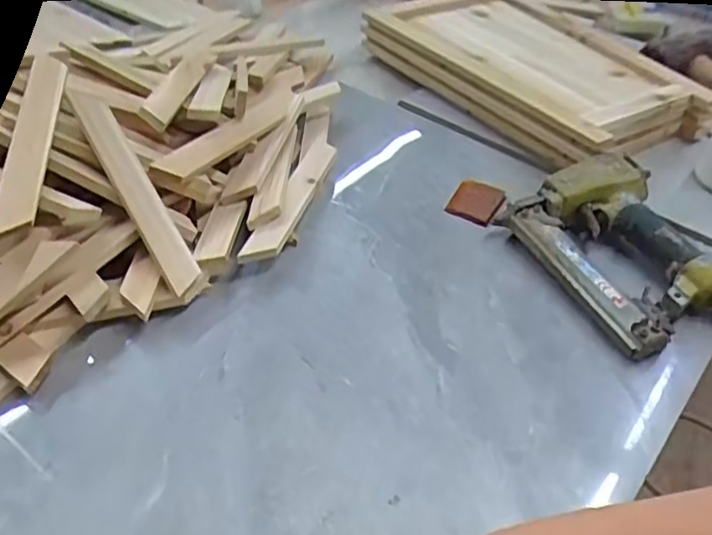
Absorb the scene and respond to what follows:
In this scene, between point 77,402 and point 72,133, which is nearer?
point 77,402

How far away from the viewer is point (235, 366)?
0.460 metres

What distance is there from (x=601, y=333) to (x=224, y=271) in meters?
0.297

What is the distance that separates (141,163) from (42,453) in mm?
224

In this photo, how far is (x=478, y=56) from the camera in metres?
0.705

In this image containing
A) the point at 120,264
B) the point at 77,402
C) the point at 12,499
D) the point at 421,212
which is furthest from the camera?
the point at 421,212

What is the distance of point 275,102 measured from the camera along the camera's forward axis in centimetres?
61.5

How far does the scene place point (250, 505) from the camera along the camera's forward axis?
1.280ft

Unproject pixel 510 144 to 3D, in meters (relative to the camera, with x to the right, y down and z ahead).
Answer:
(0.165, -0.131, 0.695)

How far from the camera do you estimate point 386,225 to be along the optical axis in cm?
59.0

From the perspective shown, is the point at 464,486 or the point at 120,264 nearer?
the point at 464,486

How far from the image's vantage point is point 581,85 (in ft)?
2.185

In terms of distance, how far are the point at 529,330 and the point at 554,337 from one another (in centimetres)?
1.9

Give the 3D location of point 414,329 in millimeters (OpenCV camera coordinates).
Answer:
(45, 47, 498)

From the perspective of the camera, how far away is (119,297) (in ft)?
1.552

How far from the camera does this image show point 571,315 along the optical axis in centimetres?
51.4

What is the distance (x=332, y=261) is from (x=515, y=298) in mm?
155

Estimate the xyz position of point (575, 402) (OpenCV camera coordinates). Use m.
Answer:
(0.153, 0.095, 0.455)

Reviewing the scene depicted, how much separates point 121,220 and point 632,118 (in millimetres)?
514

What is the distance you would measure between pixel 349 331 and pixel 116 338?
173 millimetres

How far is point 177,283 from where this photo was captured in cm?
48.0

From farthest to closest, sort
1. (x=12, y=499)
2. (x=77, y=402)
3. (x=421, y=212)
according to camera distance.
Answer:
1. (x=421, y=212)
2. (x=77, y=402)
3. (x=12, y=499)

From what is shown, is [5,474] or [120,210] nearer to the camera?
[5,474]
